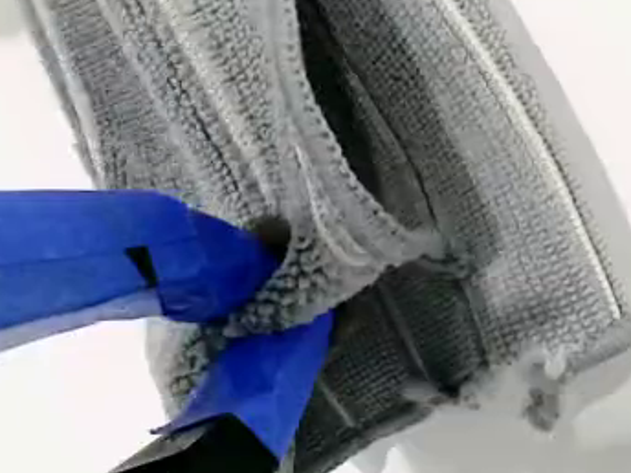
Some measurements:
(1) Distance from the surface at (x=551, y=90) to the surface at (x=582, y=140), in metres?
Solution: About 0.011m.
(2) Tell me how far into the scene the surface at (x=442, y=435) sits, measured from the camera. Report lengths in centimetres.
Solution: About 17.5cm.
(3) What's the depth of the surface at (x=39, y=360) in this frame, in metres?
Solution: About 0.242m.
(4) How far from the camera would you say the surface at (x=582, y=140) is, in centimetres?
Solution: About 14.6cm.
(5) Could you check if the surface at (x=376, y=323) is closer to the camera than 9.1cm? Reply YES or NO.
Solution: NO.
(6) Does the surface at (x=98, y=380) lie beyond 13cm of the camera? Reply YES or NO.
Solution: YES.
